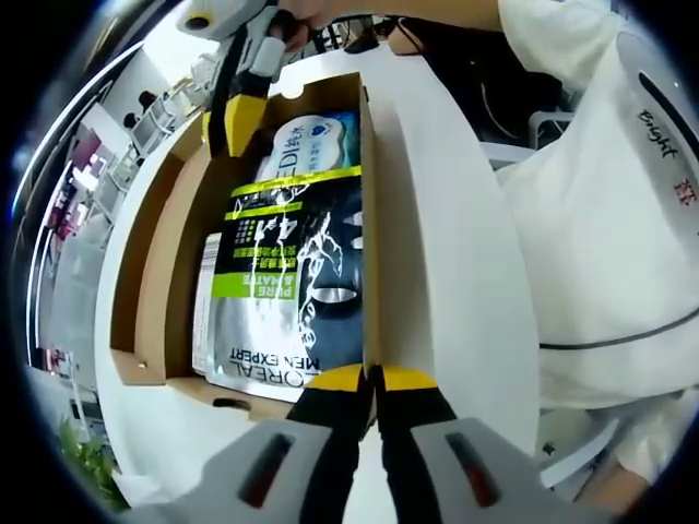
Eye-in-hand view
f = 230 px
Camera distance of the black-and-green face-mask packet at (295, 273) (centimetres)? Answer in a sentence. The black-and-green face-mask packet at (295, 273) sits 14.1 cm from the camera.
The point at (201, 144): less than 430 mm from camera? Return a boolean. True
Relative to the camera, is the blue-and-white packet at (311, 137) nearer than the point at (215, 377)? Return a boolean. False
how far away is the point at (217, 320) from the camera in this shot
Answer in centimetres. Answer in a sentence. Seen from the camera, the point at (217, 320) lies at a depth of 14.0 cm.
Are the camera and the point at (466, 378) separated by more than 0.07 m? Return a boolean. True
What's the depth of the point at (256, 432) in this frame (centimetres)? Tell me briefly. The point at (256, 432) is at a depth of 5.0 cm.
